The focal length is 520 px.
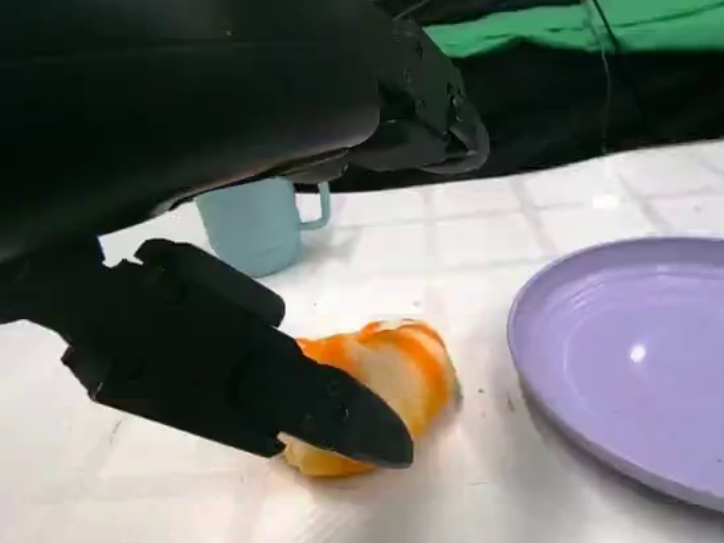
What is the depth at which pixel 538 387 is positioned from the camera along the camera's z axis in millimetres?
237

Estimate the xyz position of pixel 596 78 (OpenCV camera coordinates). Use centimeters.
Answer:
(32.5, -26.8, 70.5)

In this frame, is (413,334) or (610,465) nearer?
(610,465)

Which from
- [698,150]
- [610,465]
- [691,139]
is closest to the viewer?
[610,465]

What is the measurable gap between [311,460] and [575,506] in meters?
0.112

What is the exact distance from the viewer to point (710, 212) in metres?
0.405

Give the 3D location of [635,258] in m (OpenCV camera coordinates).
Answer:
(0.174, -0.008, 0.322)

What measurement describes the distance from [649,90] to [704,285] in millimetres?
514

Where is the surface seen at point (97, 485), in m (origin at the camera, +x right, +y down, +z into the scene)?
(-0.129, 0.105, 0.258)

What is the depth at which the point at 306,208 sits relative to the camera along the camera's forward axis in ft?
1.739

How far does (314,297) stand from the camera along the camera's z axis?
1.254 ft

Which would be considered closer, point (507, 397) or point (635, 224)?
point (507, 397)

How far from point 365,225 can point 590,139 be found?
17.48 inches

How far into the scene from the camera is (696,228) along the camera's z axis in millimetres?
387

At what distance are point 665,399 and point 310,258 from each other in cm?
28.0

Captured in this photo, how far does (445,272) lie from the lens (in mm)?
386

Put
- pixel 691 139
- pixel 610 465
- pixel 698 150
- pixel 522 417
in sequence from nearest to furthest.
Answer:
pixel 610 465, pixel 522 417, pixel 698 150, pixel 691 139

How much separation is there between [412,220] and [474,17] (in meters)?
0.647

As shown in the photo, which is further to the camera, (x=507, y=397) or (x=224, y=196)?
(x=224, y=196)

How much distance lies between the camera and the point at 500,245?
40.9 centimetres

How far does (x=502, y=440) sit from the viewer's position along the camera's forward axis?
0.798ft

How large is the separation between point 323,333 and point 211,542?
0.147 m

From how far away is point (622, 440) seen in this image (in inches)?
8.98
